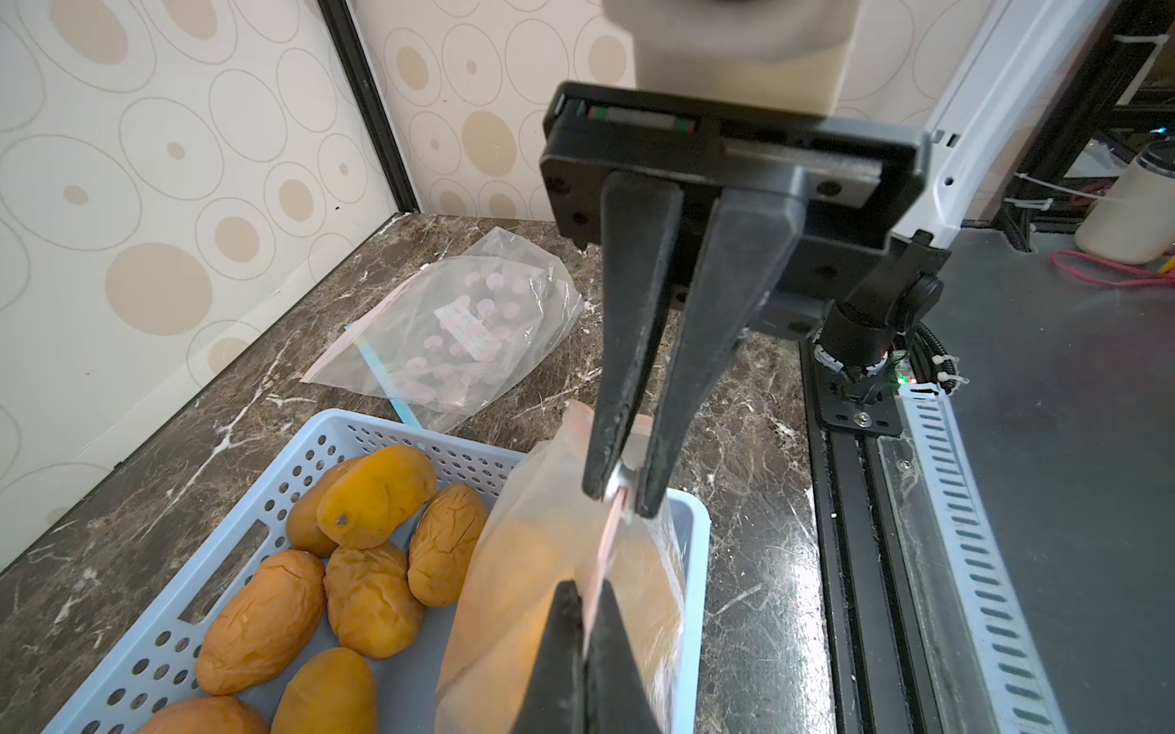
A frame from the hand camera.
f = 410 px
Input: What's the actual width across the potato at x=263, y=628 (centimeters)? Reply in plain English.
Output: The width across the potato at x=263, y=628 works out to 5.8 centimeters.
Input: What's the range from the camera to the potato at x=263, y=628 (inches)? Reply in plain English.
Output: From where the picture was taken, the potato at x=263, y=628 is about 11.0 inches away.
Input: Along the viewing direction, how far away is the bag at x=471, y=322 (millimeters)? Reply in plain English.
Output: The bag at x=471, y=322 appears at a camera distance of 556 millimeters.
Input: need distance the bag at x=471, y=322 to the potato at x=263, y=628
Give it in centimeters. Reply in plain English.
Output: The Euclidean distance from the bag at x=471, y=322 to the potato at x=263, y=628 measures 36.1 centimeters.
